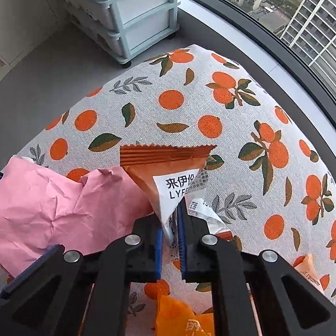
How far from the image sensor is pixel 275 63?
2.182 ft

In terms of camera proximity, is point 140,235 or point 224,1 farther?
point 224,1

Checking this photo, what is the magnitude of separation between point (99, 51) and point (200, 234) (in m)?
1.085

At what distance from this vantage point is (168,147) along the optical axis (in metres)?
0.093

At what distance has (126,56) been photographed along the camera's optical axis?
2.573 feet

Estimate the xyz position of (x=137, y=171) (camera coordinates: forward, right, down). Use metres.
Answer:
(0.090, -0.014, 0.002)

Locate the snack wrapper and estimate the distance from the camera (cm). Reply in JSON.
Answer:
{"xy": [170, 169], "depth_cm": 9.7}

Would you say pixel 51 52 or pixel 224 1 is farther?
pixel 51 52

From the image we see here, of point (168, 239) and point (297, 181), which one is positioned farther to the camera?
point (297, 181)

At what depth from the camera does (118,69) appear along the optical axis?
851 millimetres

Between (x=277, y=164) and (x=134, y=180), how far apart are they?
0.414 feet

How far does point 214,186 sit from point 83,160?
10.4 centimetres

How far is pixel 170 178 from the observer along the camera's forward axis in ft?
0.315

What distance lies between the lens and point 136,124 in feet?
0.499

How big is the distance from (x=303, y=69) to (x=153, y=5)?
0.717m

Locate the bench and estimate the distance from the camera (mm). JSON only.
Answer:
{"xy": [233, 102], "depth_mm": 163}

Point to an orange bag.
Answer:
(185,330)

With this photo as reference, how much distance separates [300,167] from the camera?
0.155 m

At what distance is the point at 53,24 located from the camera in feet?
2.795

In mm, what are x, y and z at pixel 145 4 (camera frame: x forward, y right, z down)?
(583, -93, -656)
